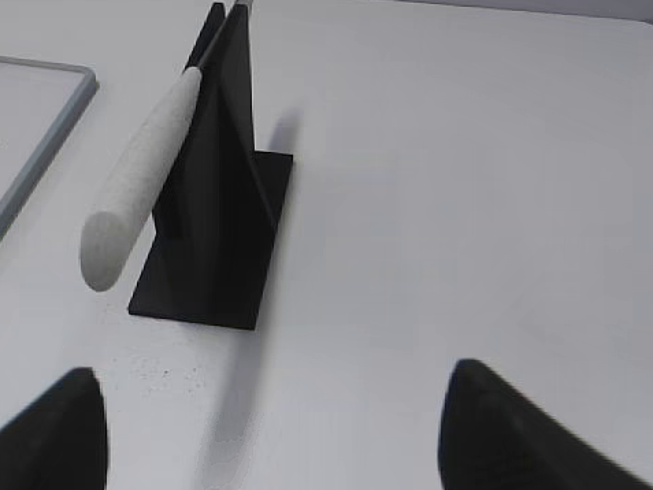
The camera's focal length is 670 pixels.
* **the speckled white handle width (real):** 21 millimeters
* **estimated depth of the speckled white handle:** 268 millimeters
